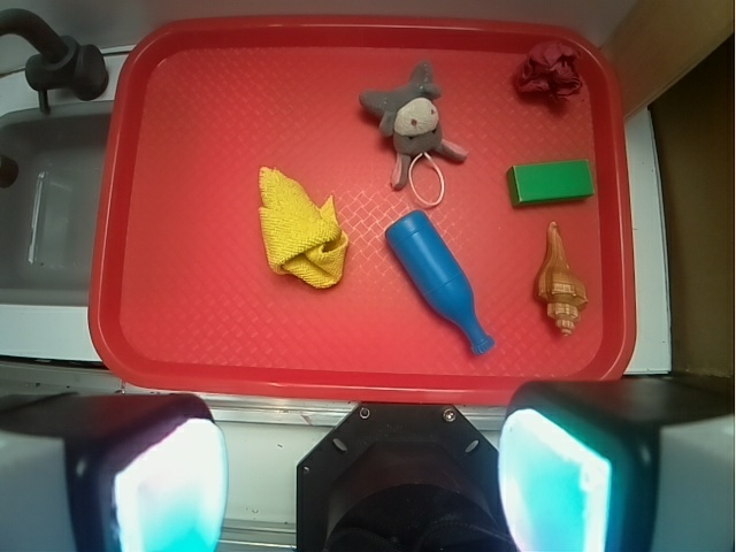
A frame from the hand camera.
Depth reading at the spot at <553, 247>? A rough figure will do. 281 mm
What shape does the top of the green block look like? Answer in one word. Rectangular
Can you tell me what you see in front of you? I see a red tray holding a yellow cloth, a grey plush animal, a blue bottle, a green block, a seashell and a crumpled dark red item, with a grey sink to the left.
Farther one, the grey sink seen at <46, 220> or the blue bottle seen at <436, 277>? The grey sink
Where along the depth axis is the red tray seen at <128, 207>, counting from the camera? A rough figure will do. 301 mm
How far away from the viewer does the tan seashell seen at <560, 282> sit? A rough figure will do. 259 mm
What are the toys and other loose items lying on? On a red tray.
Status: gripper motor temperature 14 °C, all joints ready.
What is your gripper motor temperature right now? My gripper motor temperature is 14 °C.
